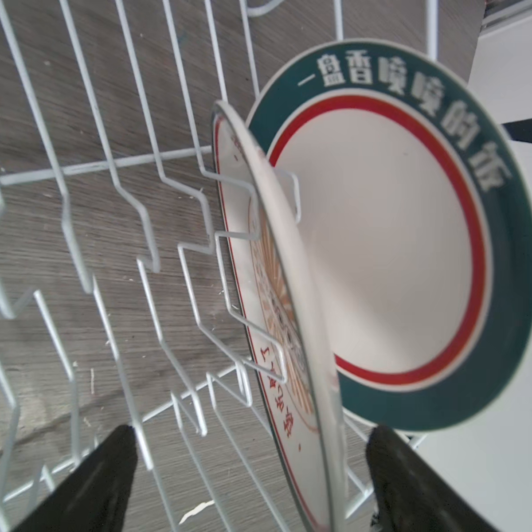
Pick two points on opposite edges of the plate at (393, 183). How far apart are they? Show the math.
Real span ≈ 13.2 cm
Opposite edges: (347, 40), (474, 413)
Span in pixels = √((474 - 347)² + (413 - 40)²) = 394 px
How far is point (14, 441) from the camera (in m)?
0.178
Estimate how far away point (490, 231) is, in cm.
9.1
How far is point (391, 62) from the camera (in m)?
0.099
